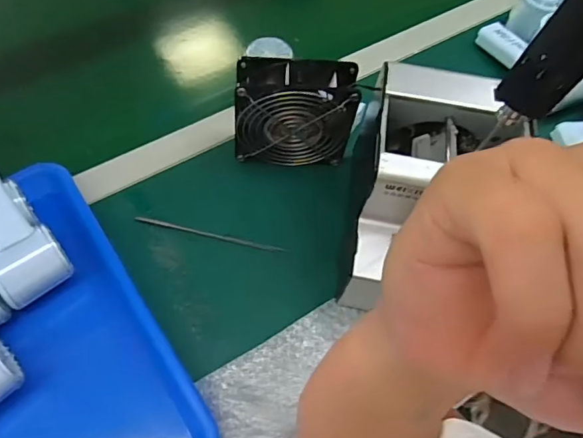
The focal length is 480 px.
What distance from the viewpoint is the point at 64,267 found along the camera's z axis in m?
0.418

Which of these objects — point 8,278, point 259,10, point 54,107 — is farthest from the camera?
point 259,10

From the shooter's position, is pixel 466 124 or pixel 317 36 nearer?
pixel 466 124

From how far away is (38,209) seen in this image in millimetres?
465

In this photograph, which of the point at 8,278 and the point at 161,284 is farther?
the point at 161,284

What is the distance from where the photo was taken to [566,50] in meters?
0.262

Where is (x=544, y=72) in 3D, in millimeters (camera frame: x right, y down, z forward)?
(139, -82, 272)

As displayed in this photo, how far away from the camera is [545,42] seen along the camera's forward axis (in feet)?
0.878

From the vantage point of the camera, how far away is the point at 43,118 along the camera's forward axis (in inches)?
29.08

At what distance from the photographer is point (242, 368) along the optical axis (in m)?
0.422

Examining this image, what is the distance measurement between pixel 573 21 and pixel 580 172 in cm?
17.8

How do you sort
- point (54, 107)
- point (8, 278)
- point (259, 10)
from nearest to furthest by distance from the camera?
point (8, 278) < point (54, 107) < point (259, 10)

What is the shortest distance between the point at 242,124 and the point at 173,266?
157 mm

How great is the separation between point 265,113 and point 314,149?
0.249 feet

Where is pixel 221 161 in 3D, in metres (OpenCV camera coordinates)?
(-0.080, -0.066, 0.532)

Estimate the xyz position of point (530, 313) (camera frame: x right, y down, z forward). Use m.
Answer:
(0.051, 0.020, 0.109)

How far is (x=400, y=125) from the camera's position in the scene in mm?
431

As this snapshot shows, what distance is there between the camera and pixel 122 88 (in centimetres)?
79.7

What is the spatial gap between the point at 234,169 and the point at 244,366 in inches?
8.48

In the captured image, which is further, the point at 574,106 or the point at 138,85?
the point at 138,85

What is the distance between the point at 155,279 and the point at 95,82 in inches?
18.70

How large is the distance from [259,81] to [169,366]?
0.872 ft

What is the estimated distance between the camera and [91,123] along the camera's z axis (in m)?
0.778
